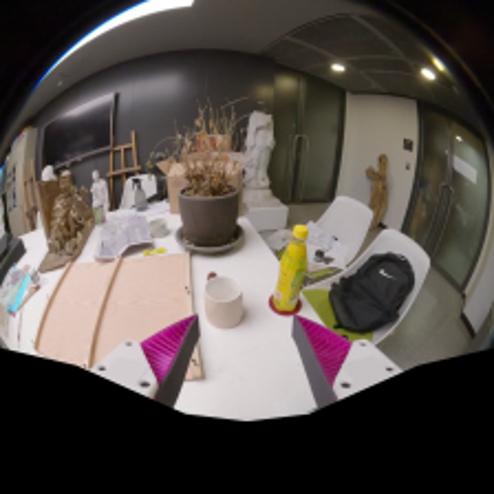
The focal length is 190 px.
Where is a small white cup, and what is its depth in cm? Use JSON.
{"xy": [223, 305], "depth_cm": 38.7}
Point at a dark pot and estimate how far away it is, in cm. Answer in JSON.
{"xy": [208, 221], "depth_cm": 63.2}
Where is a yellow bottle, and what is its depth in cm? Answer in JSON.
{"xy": [294, 261], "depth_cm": 39.4}
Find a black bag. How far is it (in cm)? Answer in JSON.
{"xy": [369, 298], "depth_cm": 73.3}
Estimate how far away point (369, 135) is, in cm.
264.1
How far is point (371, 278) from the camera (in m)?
0.77
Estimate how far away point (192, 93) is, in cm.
191.5
